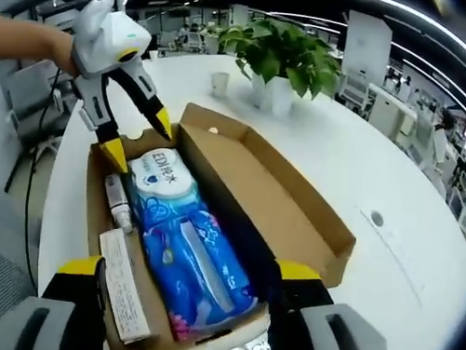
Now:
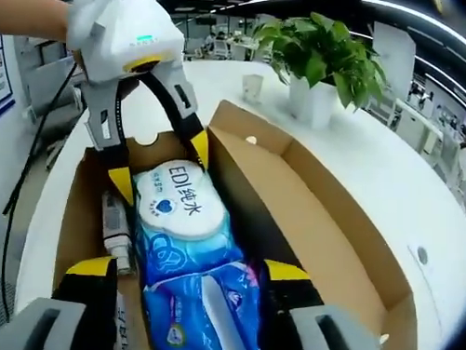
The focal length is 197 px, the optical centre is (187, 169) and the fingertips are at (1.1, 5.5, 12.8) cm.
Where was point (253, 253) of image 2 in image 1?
[213, 206]
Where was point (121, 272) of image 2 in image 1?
[125, 230]
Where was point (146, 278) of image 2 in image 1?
[144, 227]
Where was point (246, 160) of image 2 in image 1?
[206, 145]
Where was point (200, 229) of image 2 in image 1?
[177, 191]
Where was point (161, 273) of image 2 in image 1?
[154, 221]
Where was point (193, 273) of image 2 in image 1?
[174, 218]
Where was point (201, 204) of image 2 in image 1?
[176, 175]
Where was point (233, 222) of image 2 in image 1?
[199, 187]
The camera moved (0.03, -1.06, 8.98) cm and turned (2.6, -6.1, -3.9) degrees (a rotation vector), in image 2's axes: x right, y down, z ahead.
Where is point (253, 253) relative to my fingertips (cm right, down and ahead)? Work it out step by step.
Match in image 1: (213, 206)
Lens distortion: too large to triangulate
Depth by eye ≈ 14.6 cm
Right of the camera ≈ 5.5 cm
Down from the camera ≈ 6.9 cm
Offset = (right, down, depth) - fingertips = (5.5, 6.9, 14.6) - (1.1, 5.5, 12.8) = (4.4, 1.4, 1.8) cm
Between the fingers? no
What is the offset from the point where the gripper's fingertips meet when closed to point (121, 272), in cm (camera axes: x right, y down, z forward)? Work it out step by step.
Match in image 1: (125, 230)
Lens distortion: too large to triangulate
Depth by eye ≈ 16.6 cm
Right of the camera ≈ -6.5 cm
Down from the camera ≈ 10.0 cm
Offset = (right, down, depth) - fingertips = (-6.5, 10.0, 16.6) - (1.1, 5.5, 12.8) = (-7.6, 4.5, 3.8) cm
Between the fingers? no
